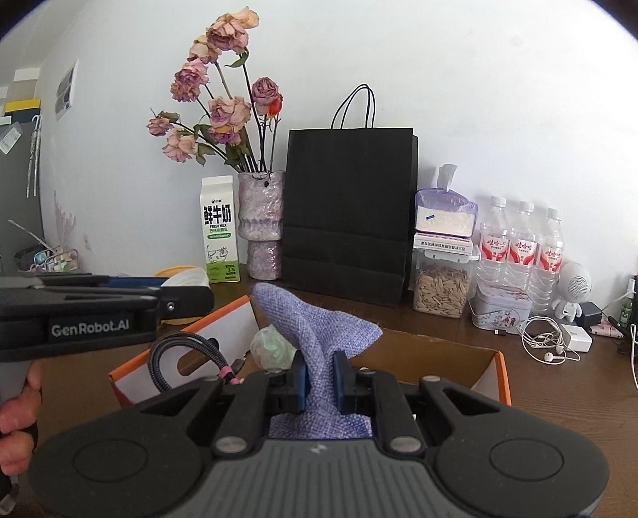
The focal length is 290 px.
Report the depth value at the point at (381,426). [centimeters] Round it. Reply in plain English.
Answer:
6 centimeters or so.
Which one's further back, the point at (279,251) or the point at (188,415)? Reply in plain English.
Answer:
The point at (279,251) is deeper.
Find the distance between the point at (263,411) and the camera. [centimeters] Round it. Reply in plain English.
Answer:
That's 7 centimeters.
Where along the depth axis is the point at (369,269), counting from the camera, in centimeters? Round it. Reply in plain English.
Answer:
Roughly 54 centimeters from the viewpoint.
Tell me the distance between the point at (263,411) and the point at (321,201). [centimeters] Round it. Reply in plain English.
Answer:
Approximately 52 centimeters.
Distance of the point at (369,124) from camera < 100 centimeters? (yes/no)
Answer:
yes
